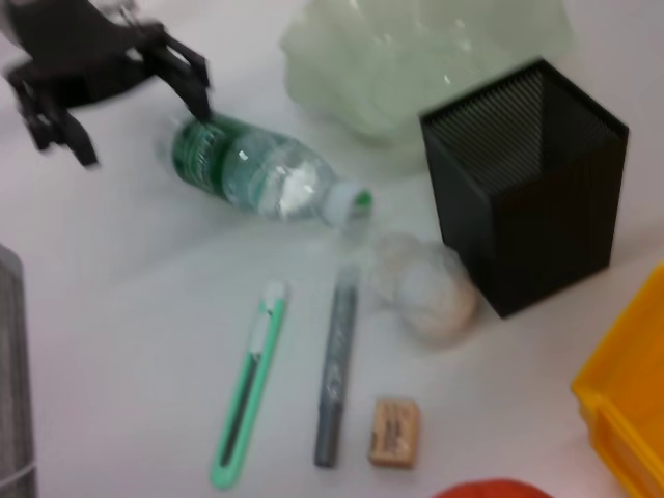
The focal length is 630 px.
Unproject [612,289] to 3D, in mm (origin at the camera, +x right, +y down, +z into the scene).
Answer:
(155, 22, 358)

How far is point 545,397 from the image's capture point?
328 millimetres

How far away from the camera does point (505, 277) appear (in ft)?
1.088

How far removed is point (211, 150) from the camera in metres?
0.434

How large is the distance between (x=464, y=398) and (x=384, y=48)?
1.075 ft

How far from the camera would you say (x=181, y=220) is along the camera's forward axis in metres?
0.482

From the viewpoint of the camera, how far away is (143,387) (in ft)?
1.285

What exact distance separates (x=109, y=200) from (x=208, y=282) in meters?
0.143

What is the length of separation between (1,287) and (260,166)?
225 millimetres

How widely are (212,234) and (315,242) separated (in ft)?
0.273

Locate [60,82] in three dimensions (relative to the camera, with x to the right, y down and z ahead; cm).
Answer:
(-17.5, -10.6, 39.9)

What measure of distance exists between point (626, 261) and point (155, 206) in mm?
341

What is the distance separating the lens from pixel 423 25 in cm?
54.0

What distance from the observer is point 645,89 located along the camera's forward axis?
1.475 feet

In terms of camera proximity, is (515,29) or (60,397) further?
(515,29)

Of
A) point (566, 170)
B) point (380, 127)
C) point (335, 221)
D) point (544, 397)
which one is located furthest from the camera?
point (380, 127)

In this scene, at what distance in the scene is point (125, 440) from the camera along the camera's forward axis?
371 millimetres

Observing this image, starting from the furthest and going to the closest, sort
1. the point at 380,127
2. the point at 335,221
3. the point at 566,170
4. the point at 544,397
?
1. the point at 380,127
2. the point at 335,221
3. the point at 544,397
4. the point at 566,170

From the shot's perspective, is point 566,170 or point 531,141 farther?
point 531,141

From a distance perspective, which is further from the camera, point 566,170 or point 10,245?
point 10,245

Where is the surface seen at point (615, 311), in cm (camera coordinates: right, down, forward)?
(15.3, 3.4, 35.0)

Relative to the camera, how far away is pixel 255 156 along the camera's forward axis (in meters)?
0.419
